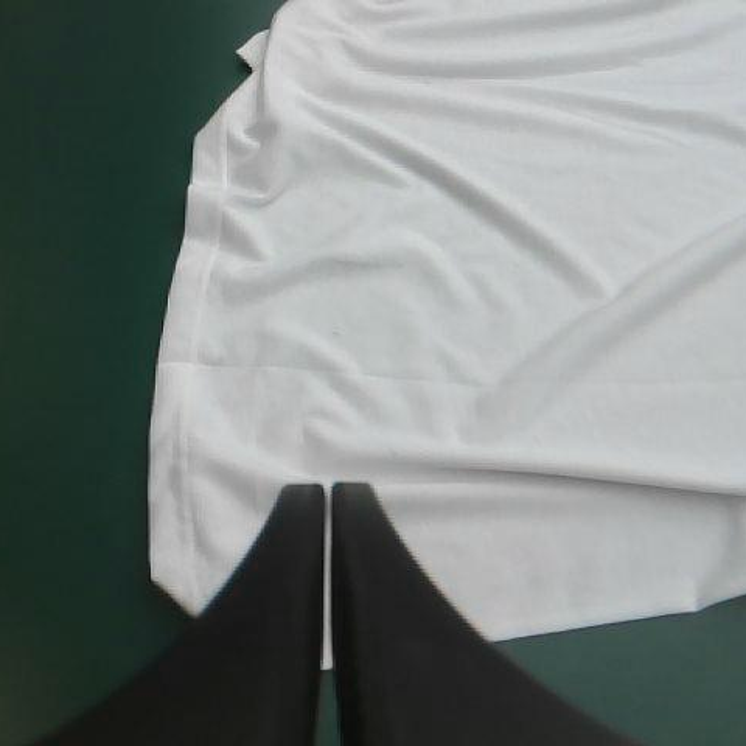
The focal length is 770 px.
Q1. Tell the distance of the fingers tips to the white fabric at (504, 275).
[A] 59.3 inches [B] 13.7 inches [C] 123.5 inches [D] 28.5 inches
A1. [B] 13.7 inches

